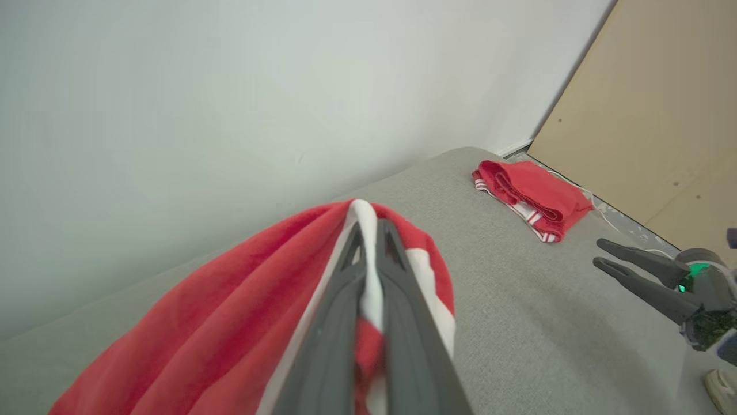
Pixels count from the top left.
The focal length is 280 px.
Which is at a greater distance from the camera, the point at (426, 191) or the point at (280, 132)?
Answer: The point at (426, 191)
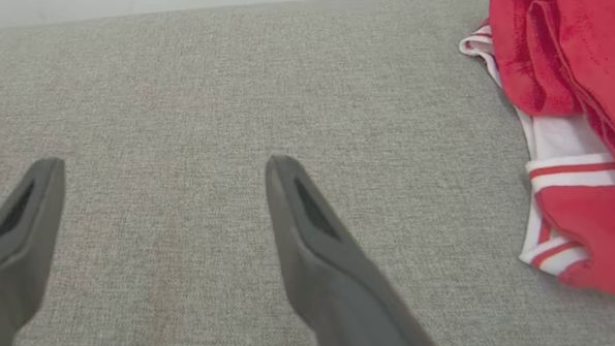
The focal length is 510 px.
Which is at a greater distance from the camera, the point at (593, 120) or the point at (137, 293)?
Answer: The point at (593, 120)
